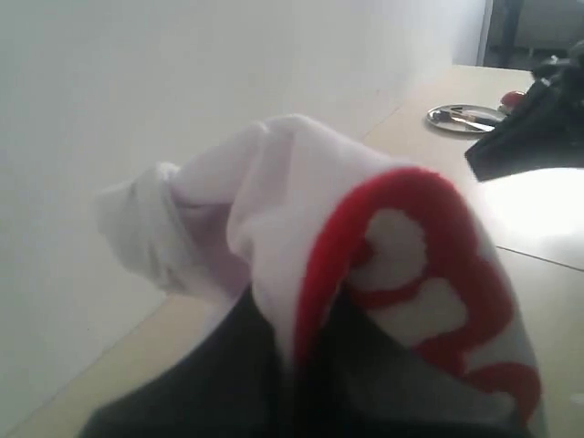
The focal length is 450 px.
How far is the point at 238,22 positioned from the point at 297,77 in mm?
235

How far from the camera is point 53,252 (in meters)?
0.621

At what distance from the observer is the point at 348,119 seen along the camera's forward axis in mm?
1317

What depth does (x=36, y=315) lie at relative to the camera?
62.5 cm

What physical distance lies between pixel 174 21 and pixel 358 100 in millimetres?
741

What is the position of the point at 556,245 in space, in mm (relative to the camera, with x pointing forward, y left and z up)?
(934, -548, -97)

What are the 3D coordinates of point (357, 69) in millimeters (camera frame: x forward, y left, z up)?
(1280, -192, 366)

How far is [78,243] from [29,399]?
0.776ft

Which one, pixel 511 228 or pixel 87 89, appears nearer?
pixel 87 89

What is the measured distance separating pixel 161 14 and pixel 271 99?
329 mm

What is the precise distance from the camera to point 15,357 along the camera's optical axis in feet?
2.013

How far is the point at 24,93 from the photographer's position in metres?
0.540

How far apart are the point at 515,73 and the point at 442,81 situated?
34.3cm

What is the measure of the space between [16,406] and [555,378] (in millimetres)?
776

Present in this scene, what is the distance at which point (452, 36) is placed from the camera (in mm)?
1985

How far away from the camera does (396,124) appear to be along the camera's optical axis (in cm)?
153.8

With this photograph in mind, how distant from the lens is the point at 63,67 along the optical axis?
0.574m

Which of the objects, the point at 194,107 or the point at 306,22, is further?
the point at 306,22

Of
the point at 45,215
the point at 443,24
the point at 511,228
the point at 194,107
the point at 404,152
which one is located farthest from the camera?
the point at 443,24

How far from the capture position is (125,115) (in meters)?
0.667

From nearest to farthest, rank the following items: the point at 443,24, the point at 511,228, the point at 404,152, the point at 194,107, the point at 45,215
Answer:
the point at 45,215
the point at 194,107
the point at 511,228
the point at 404,152
the point at 443,24

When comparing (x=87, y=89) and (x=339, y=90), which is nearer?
(x=87, y=89)

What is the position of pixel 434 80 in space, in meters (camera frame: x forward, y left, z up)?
(1.947, -0.625, 0.508)
